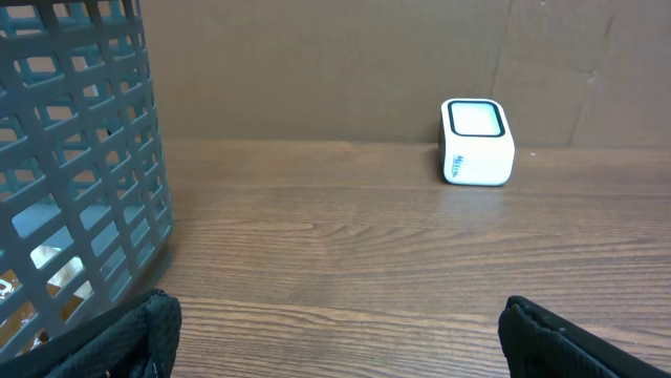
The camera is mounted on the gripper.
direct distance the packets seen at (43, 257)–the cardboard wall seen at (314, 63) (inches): 19.1
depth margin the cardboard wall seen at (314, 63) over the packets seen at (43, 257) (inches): 15.1
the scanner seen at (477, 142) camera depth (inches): 18.0
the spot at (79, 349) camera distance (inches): 2.5
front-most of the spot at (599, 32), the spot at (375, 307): spot at (375, 307)
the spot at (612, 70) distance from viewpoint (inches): 20.5
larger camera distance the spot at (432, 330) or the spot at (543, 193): spot at (543, 193)
